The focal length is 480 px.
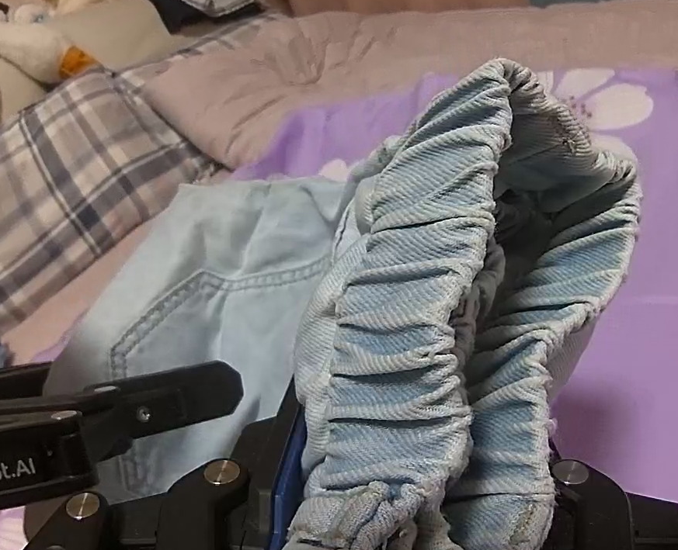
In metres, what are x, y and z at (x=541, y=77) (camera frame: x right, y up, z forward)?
(0.232, 0.231, 0.490)

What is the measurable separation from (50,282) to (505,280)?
29.31 inches

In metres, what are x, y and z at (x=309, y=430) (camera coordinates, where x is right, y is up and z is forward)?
(-0.006, -0.028, 0.085)

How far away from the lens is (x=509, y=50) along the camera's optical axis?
2.448 ft

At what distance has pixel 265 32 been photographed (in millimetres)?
965

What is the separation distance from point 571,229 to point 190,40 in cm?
123.8

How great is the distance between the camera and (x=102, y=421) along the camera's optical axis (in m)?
0.110

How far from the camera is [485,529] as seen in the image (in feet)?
0.243

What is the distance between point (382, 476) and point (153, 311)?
0.136 metres

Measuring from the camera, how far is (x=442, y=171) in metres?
0.085

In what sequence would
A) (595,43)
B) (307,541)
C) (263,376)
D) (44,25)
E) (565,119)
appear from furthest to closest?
(44,25), (595,43), (263,376), (565,119), (307,541)

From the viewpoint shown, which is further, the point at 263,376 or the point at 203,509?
the point at 263,376

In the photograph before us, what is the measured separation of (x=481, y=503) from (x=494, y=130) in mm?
68

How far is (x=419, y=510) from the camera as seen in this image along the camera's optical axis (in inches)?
2.81

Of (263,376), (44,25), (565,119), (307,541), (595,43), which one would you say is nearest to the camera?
(307,541)

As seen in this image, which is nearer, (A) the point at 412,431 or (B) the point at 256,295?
(A) the point at 412,431

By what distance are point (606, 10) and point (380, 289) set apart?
104.3cm

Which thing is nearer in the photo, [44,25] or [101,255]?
[101,255]

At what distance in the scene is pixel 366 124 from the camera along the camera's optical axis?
2.040 ft

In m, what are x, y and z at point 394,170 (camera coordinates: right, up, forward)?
(0.011, 0.020, 0.091)

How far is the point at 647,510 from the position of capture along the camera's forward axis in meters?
0.066

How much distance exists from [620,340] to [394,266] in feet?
0.806

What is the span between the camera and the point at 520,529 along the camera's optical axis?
7.0 cm
